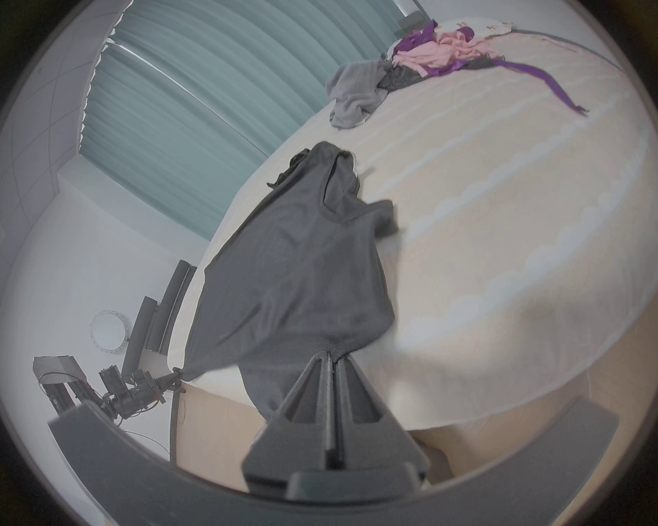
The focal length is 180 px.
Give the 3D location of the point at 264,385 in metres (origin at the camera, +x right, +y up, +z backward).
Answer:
(-0.066, -0.125, -0.154)

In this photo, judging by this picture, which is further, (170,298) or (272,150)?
(170,298)

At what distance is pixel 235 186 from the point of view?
1720 millimetres

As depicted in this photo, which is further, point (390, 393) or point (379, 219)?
point (379, 219)

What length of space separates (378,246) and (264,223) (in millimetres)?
280

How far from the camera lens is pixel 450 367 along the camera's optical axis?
0.08 metres

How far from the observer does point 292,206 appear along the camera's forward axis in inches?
11.76

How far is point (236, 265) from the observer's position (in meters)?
0.36

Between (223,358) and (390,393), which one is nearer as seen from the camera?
(390,393)

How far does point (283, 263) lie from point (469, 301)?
0.20 metres

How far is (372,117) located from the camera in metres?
0.31

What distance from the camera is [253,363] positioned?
0.18 meters

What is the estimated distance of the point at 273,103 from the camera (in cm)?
111.0

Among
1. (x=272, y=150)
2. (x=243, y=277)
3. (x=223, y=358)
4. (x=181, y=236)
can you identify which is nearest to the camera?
(x=223, y=358)

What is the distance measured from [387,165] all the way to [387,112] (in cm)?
20.1

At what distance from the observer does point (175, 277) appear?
1804mm

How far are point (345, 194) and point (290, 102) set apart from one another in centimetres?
157.5

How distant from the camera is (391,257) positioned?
14.1 cm

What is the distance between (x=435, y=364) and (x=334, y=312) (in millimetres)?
81

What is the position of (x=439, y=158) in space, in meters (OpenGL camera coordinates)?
(0.116, 0.110, -0.150)

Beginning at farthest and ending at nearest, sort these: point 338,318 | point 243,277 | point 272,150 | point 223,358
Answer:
point 272,150 > point 243,277 > point 223,358 > point 338,318

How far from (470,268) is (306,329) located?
0.14 meters

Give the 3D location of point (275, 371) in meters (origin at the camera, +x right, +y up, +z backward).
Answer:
(-0.052, -0.105, -0.153)
